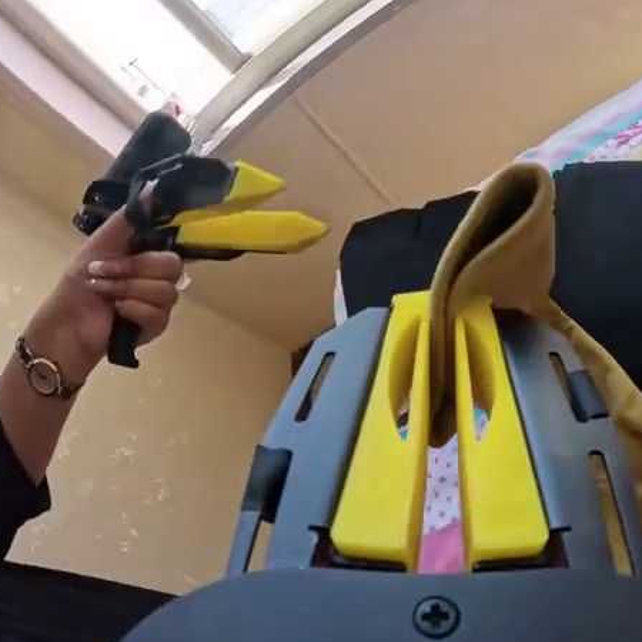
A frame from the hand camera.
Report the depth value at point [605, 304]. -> It's about 366 mm away.
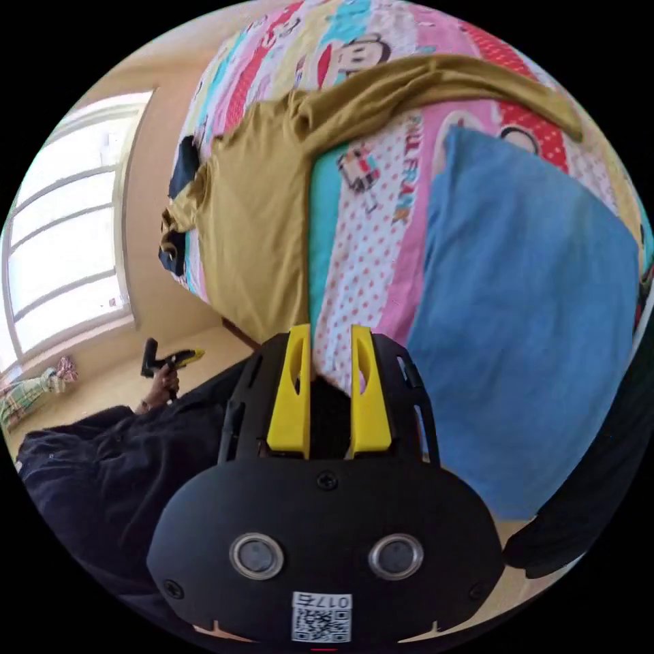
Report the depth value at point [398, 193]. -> It's about 201 mm away.
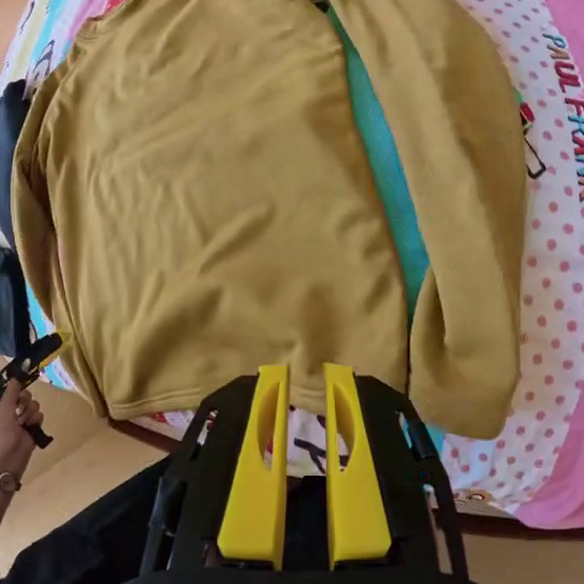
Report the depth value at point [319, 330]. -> It's about 239 mm away.
